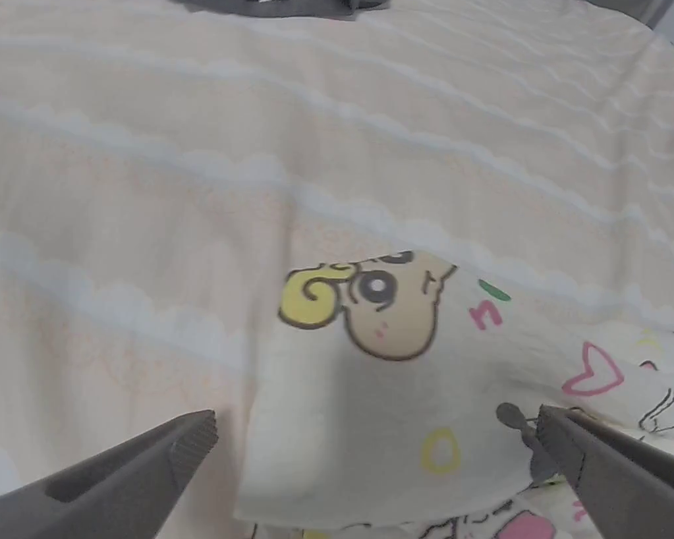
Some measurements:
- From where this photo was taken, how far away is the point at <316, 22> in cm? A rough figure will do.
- I'd estimate 25 centimeters.
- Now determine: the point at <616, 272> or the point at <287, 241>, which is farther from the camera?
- The point at <616, 272>.
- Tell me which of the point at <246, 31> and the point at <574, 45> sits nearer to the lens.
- The point at <246, 31> is the nearer one.
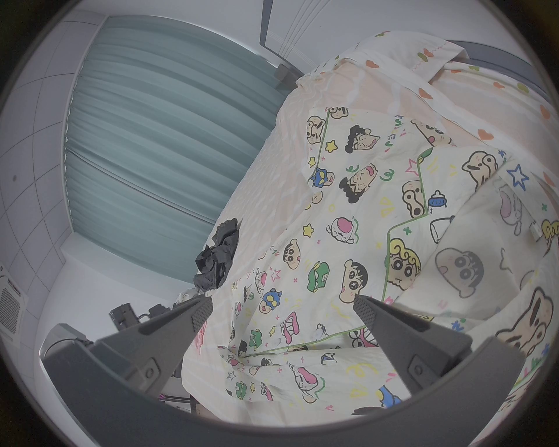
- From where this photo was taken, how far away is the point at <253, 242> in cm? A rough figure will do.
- I'd estimate 48 centimeters.
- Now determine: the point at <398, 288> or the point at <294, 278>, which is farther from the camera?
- The point at <294, 278>.
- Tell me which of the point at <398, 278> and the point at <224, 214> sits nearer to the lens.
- The point at <398, 278> is the nearer one.
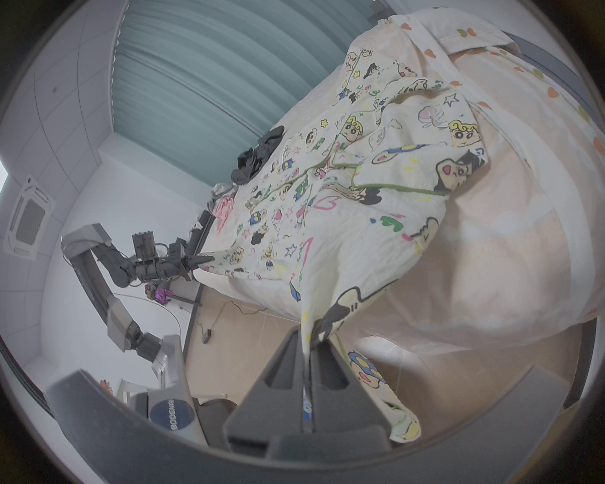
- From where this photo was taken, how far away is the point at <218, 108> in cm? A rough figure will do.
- I'd estimate 135 centimeters.
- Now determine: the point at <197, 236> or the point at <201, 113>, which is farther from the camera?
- The point at <197, 236>.
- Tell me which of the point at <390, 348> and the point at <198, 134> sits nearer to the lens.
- The point at <390, 348> is the nearer one.
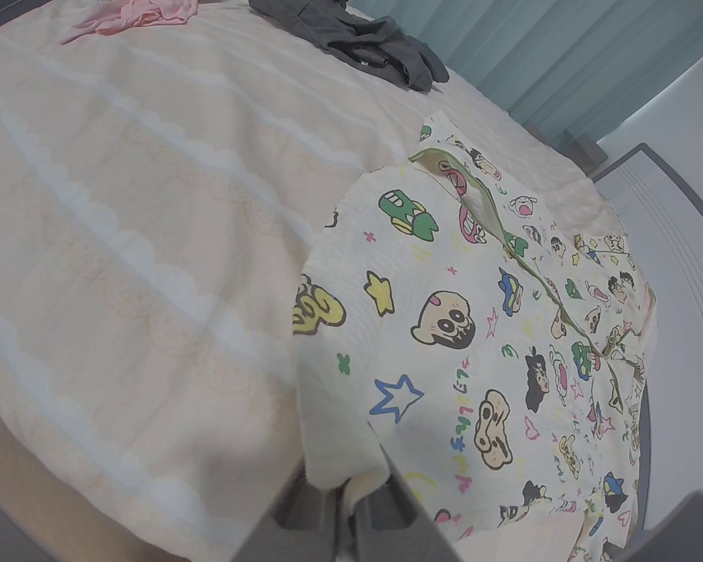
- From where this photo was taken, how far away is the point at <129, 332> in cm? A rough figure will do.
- I'd estimate 9 centimeters.
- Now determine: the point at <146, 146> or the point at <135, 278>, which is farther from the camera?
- The point at <146, 146>.
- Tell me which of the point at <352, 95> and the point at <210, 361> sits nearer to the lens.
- The point at <210, 361> is the nearer one.
